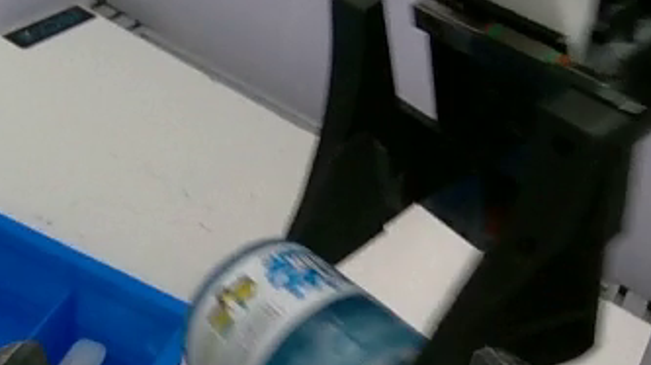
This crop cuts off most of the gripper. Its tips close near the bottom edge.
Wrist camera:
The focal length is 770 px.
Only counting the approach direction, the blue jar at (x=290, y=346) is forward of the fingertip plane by six centimetres.
